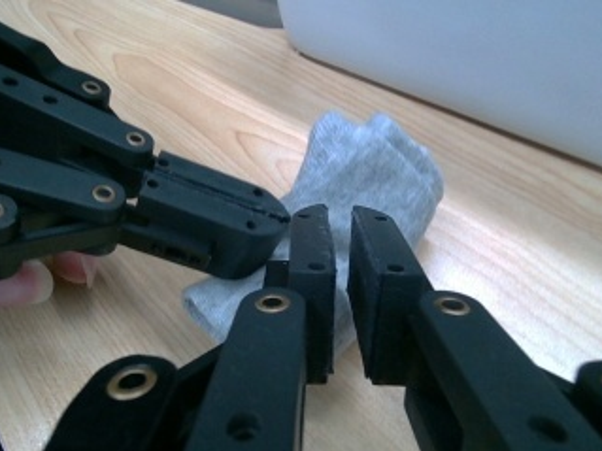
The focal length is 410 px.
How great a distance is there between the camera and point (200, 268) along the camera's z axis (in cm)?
11.2

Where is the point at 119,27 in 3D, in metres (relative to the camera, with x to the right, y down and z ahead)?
(-0.127, -0.139, 0.288)

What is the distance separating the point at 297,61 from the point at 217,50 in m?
0.055

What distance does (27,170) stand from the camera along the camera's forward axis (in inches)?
3.63

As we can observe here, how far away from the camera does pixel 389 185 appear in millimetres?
107

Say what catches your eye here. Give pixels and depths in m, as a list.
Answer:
- sock (372, 165): 0.103 m

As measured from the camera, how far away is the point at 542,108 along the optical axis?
155 millimetres

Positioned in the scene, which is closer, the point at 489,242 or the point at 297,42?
the point at 489,242

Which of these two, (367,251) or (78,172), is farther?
(78,172)

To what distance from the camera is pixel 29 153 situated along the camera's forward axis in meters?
0.112

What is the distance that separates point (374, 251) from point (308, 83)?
16.5cm

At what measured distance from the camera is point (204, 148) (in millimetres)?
199

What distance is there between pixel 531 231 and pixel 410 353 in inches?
4.01

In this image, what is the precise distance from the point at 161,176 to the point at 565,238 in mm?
136

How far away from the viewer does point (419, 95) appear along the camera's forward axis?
0.630 ft

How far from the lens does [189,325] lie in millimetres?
143

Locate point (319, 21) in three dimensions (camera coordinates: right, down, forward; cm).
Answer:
(1.0, -10.2, 20.5)

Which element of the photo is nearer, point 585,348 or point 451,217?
point 585,348
